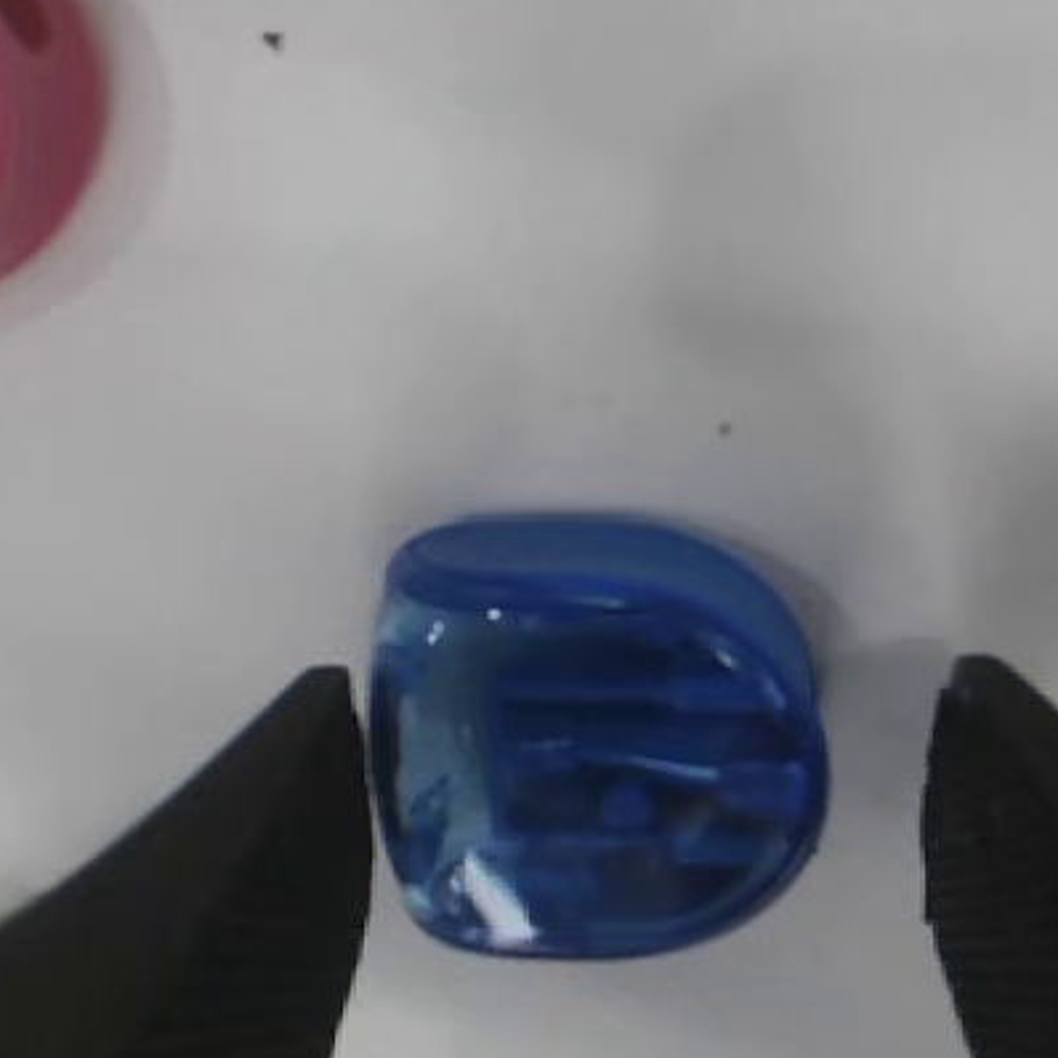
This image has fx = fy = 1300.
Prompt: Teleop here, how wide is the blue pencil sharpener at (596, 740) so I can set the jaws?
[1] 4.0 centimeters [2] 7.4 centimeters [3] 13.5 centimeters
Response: 1

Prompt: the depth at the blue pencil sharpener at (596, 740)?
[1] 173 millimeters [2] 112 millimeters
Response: 2

